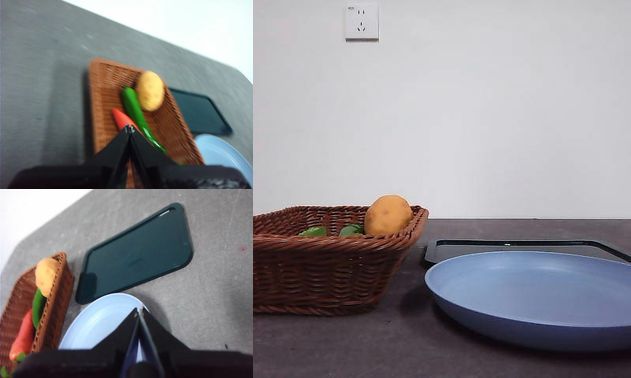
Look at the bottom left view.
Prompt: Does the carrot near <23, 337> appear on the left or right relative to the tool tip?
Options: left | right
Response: left

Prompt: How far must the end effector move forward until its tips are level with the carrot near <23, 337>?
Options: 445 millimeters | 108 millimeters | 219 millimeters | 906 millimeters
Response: 219 millimeters

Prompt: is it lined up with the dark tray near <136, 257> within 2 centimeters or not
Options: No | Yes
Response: No

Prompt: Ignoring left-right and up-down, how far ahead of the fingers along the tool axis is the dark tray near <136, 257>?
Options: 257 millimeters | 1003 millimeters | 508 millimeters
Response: 257 millimeters

